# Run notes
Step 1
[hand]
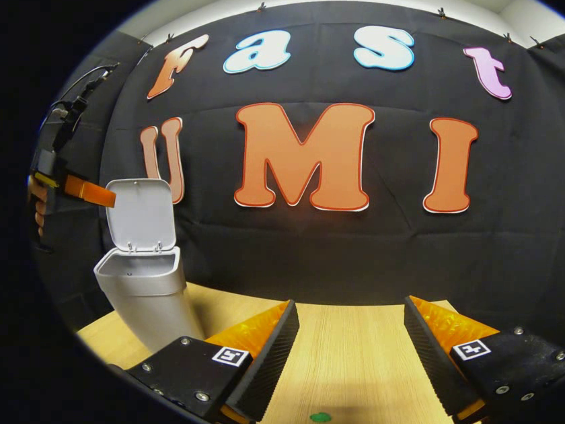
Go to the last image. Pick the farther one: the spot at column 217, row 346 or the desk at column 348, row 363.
The desk at column 348, row 363 is farther.
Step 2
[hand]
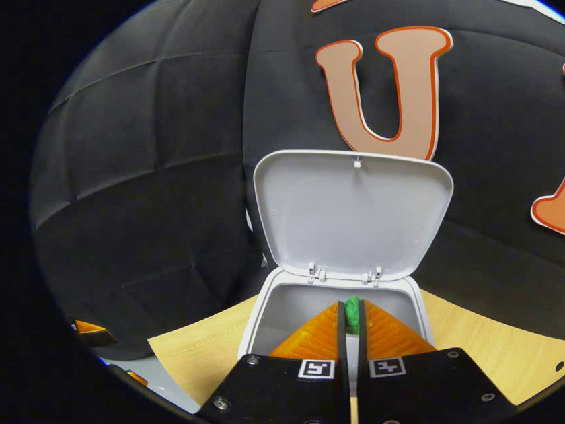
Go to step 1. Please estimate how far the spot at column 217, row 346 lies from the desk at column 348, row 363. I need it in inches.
It's about 19.3in.
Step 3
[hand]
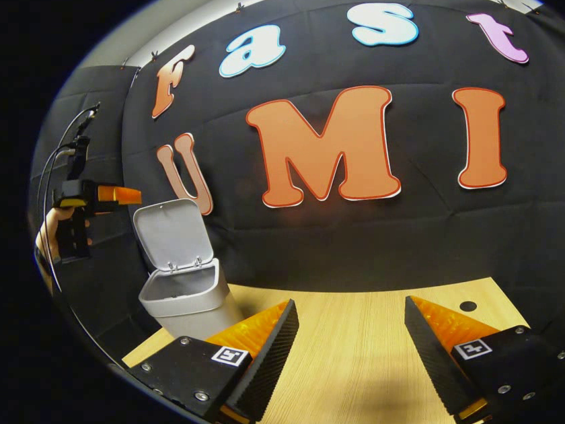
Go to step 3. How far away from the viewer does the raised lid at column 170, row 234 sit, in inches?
Approximately 21.8in.
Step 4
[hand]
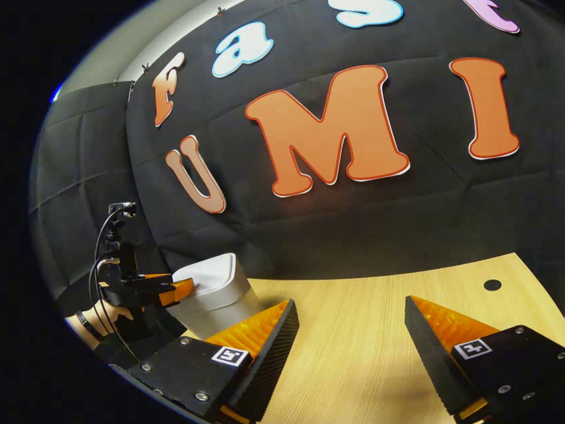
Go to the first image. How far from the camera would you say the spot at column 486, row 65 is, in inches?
Around 13.9in.
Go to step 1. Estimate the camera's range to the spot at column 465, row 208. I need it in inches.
Somewhere near 20.6in.
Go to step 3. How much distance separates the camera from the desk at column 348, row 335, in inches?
The depth is 20.6in.
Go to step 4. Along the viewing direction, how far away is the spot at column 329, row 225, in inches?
The spot at column 329, row 225 sits about 23.7in away.
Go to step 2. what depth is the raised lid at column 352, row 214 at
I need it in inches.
Somewhere near 8.5in.
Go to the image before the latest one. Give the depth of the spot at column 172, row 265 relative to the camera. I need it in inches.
That's 22.8in.
